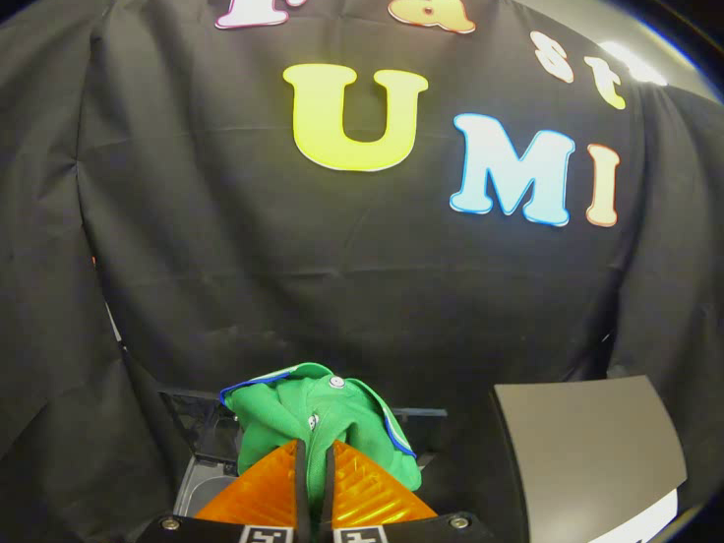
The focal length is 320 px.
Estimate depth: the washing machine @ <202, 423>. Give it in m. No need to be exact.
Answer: 0.35 m
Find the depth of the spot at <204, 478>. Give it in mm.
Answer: 374 mm
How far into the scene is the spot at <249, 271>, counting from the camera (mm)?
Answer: 731 mm
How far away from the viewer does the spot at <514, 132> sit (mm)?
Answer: 701 mm
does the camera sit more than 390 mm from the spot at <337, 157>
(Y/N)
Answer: Y
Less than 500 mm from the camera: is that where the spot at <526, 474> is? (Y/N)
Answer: Y
